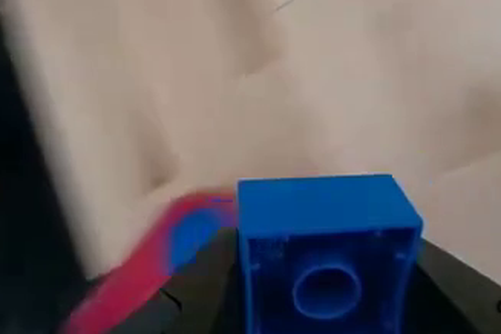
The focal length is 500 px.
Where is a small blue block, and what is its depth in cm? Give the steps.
Location: (328, 227)
Edge pixels: (245, 272), (411, 265)
Size in pixels = √((411 − 245)² + (272 − 265)²) = 166 px
Real size ≈ 2.9 cm
Distance = focal length × real size / size in pixels = 500 × 2.9 / 166 = 8.7 cm
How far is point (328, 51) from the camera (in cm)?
21.8
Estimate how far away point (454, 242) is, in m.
0.20
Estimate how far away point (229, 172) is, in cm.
25.4
